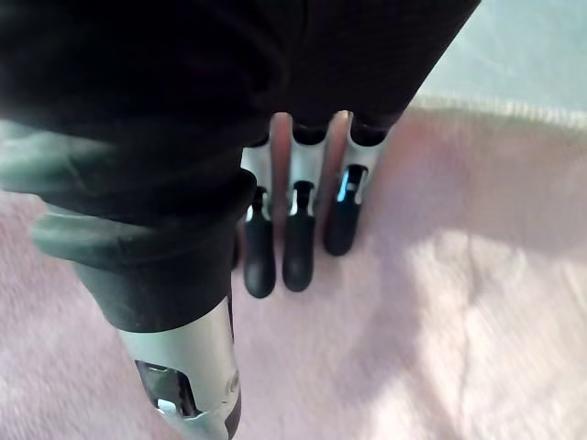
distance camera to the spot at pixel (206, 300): 6.6 cm
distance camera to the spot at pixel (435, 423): 12.1 cm
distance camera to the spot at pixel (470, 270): 12.2 cm
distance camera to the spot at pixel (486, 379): 12.0 cm
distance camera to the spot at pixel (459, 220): 12.2 cm
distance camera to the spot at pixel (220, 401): 8.0 cm
